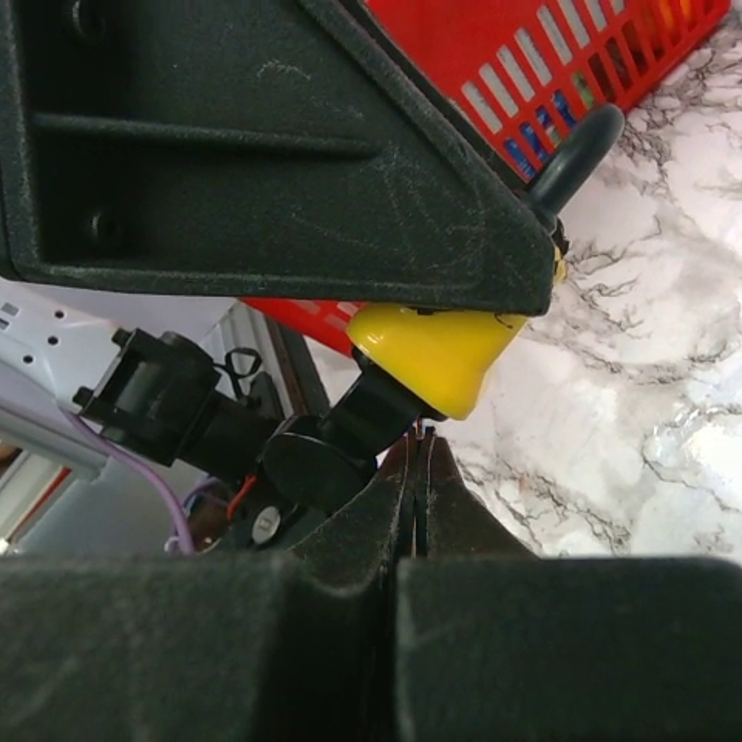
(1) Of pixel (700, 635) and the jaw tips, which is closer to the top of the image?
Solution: the jaw tips
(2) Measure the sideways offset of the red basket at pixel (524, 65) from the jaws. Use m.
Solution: 0.056 m right
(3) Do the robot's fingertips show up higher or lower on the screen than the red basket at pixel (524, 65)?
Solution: lower
